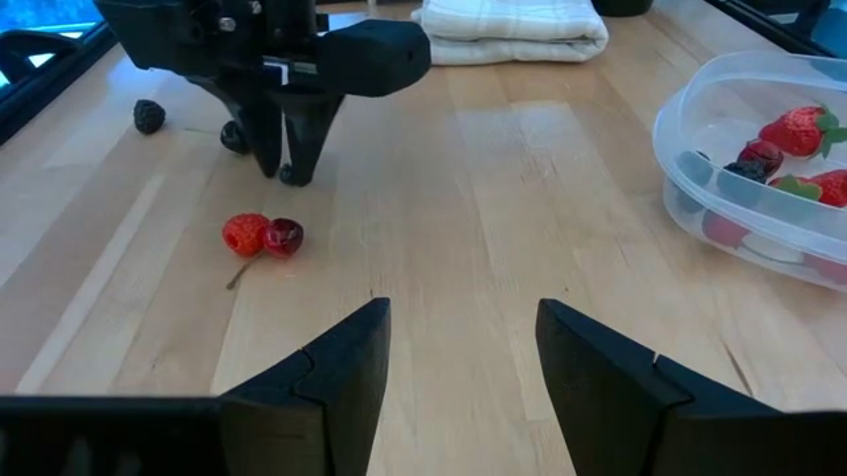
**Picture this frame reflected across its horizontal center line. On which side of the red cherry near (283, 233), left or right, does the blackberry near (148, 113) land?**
left

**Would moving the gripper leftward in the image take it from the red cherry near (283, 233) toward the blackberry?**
yes

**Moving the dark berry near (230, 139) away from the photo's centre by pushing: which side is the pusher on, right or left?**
right

